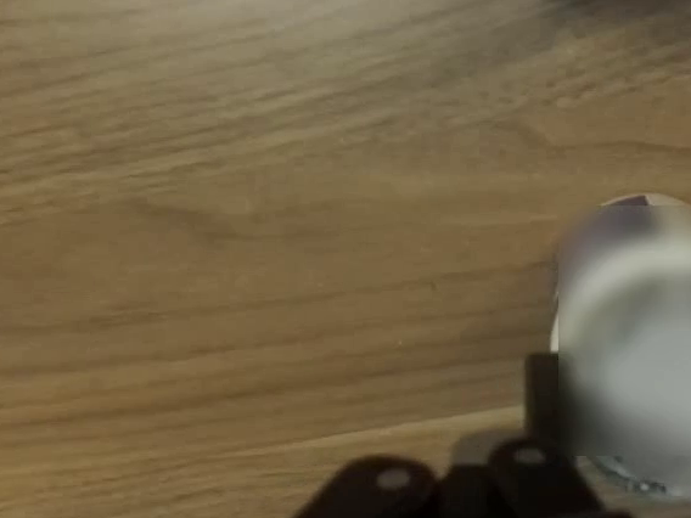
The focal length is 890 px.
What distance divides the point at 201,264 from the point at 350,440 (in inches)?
2.56

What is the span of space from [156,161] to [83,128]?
0.071ft

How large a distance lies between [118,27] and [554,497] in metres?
0.187

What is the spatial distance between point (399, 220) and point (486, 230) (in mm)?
23

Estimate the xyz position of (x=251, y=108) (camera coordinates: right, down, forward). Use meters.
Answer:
(-0.024, -0.039, 0.245)

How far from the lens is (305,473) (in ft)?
0.876

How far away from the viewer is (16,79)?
0.866 ft

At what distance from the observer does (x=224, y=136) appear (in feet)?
0.819

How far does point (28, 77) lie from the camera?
26.3 cm

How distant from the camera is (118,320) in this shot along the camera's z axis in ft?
0.896

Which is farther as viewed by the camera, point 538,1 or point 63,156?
point 63,156

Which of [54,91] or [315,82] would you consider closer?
[315,82]

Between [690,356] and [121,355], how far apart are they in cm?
18.2

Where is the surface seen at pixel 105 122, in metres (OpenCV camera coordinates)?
(-0.063, -0.037, 0.259)

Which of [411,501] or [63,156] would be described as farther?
[63,156]

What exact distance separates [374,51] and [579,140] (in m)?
0.057

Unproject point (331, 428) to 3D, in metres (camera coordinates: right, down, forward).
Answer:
(-0.004, 0.049, 0.261)

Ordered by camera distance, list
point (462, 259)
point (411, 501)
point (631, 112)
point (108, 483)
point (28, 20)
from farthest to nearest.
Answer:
point (108, 483) > point (28, 20) > point (462, 259) > point (631, 112) > point (411, 501)

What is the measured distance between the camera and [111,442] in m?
0.284

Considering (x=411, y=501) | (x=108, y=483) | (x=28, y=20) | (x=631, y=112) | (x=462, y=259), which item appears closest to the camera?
(x=411, y=501)

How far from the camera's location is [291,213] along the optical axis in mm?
249

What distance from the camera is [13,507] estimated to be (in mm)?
301

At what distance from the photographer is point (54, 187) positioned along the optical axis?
0.269 meters
